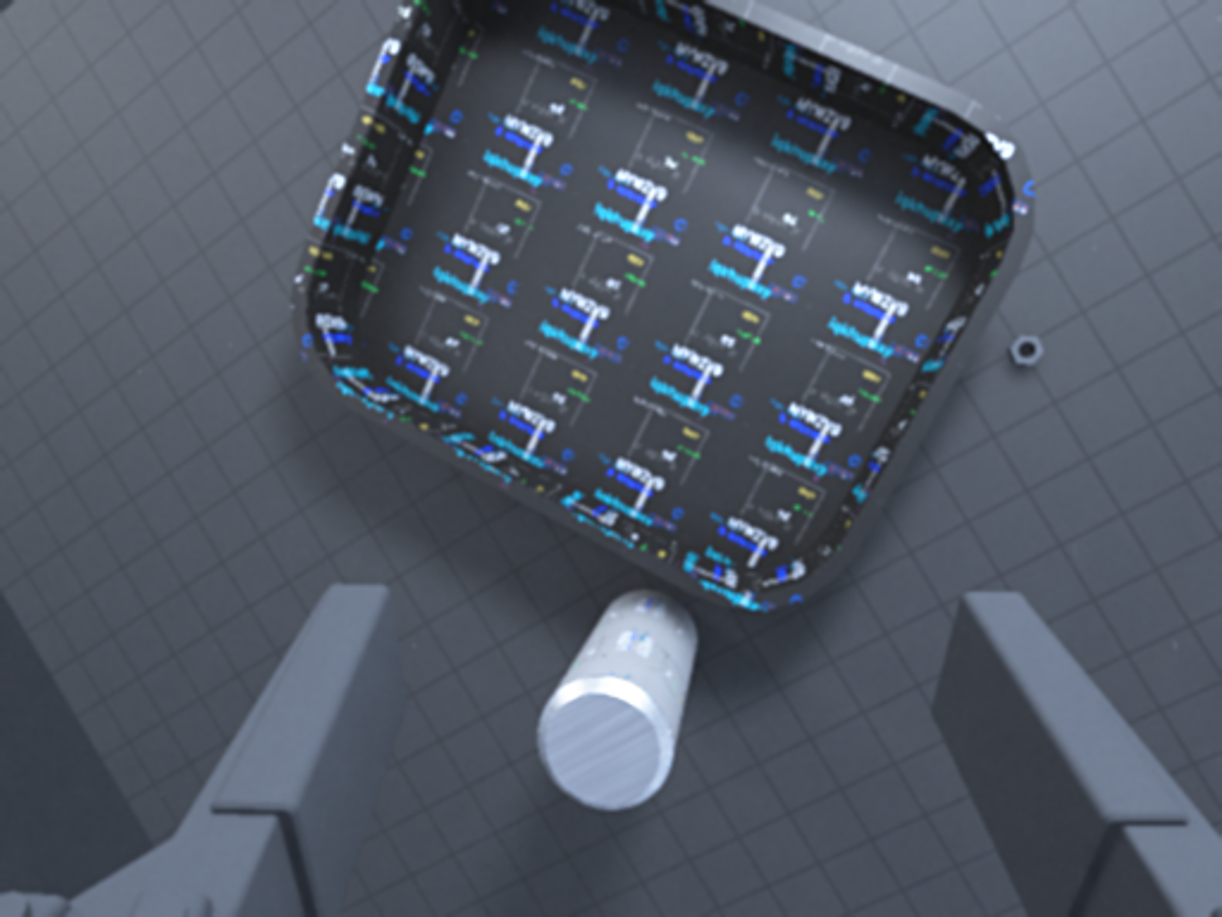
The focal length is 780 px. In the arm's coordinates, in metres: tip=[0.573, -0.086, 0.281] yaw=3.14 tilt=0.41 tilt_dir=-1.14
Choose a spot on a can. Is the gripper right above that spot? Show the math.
Can: at (621, 703)
Going straight down, the gripper lands at: (728, 463)
Offset right in the picture ≈ -0.034 m
Offset up in the picture ≈ -0.078 m
Picture right, in the arm's axes = (cos(yaw), sin(yaw)) = (cos(3.14), sin(3.14)) = (-1.000, 0.002)
Picture up, in the arm's axes = (-sin(yaw), cos(yaw)) = (-0.002, -1.000)
Move = offset right × picture right + offset up × picture up = -0.034 × (-1.000, 0.002) + (-0.078) × (-0.002, -1.000) = (0.034, 0.078) m
New position = tip + move = (0.573, -0.086) + (0.034, 0.078) = (0.607, -0.008) m
Distance to move = √(0.034² + 0.078²) = 0.085 m
Lined up (within 0.02 m)? 0.085 ≥ 0.02, so no
